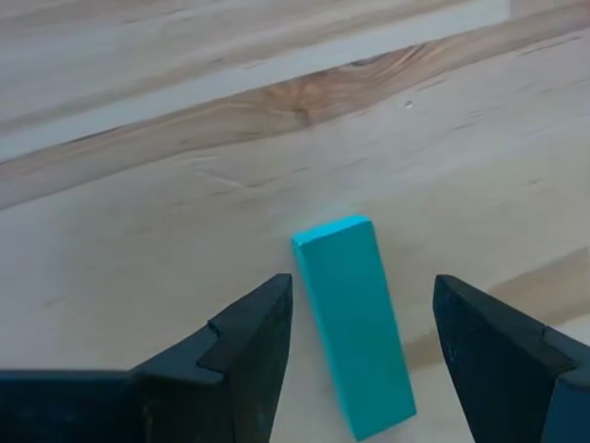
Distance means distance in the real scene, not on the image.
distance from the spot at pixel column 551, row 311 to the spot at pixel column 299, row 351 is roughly 109 mm
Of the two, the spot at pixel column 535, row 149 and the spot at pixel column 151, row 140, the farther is the spot at pixel column 535, row 149.
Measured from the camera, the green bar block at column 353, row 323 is 127 mm away.
